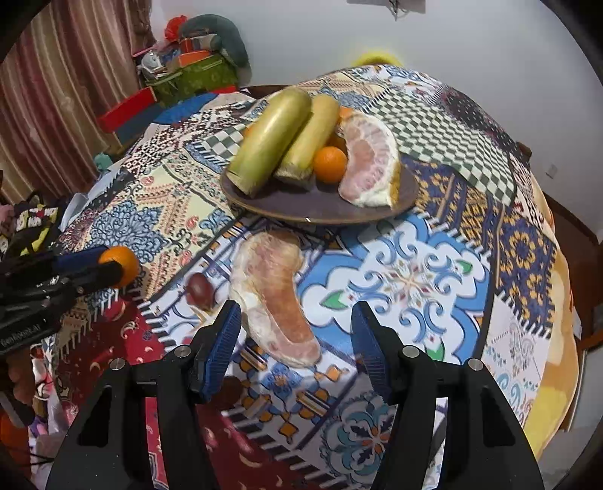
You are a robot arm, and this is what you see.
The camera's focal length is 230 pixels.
Operator: The peeled pomelo segment near x=371, y=179 vs the small orange near x=329, y=160: which is smaller in real life?
Robot: small orange
Operator: The patchwork cloth near x=455, y=273 is the target. Which way does the small orange near x=329, y=160 have to move in the image to reach it, right or left?
Robot: right
Operator: What should the robot do to move the patchwork cloth near x=455, y=273 to where the peeled pomelo segment near x=371, y=179 is? Give the distances along the camera's left/right, up/down and forward/back. Answer in cm. Count right and up and forward as positive.
Robot: [-5.4, +7.7, +4.2]
